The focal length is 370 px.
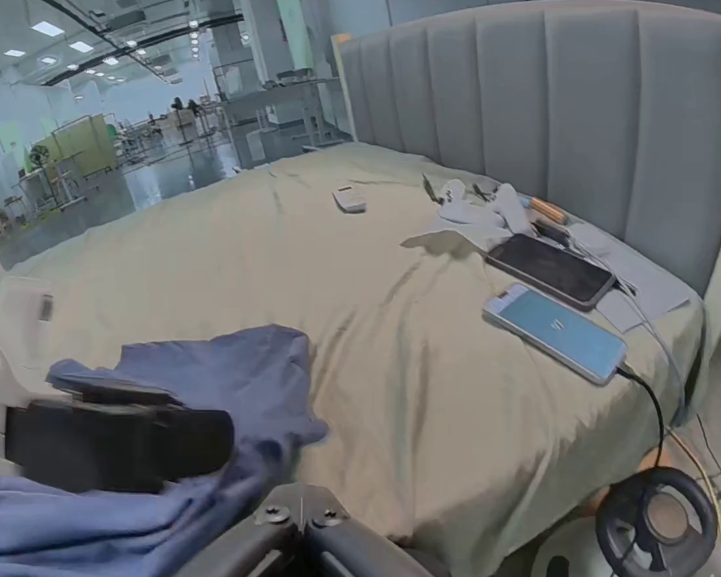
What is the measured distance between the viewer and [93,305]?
1.697 ft

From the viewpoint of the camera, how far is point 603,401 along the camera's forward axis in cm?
27.6

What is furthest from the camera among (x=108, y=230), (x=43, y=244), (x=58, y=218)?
(x=58, y=218)

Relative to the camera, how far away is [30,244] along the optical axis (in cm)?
327.3

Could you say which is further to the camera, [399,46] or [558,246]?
[399,46]

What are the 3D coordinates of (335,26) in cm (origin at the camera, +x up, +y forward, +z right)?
(263.3, 318.1, -14.9)

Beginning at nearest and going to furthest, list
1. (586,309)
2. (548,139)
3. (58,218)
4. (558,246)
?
1. (586,309)
2. (558,246)
3. (548,139)
4. (58,218)

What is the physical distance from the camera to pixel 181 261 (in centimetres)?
60.3

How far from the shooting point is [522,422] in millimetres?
274

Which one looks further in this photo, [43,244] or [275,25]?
[275,25]

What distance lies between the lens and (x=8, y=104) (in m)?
4.06

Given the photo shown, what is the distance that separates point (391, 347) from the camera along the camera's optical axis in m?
0.37

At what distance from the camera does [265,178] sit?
99.8 cm

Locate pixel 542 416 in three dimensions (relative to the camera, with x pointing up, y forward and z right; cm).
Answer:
(-9.9, 27.4, 15.3)

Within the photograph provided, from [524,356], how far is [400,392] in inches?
4.97

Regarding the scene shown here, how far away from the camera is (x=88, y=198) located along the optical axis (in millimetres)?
4390

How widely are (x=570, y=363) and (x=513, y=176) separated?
469mm

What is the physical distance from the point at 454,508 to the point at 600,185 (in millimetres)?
524

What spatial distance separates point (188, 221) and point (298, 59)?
3.90 m

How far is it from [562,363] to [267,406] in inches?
10.84

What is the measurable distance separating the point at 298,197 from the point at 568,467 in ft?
2.32

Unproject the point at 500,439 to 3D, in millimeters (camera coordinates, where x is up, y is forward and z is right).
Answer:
(-114, 263, 112)

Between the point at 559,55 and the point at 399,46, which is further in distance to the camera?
the point at 399,46
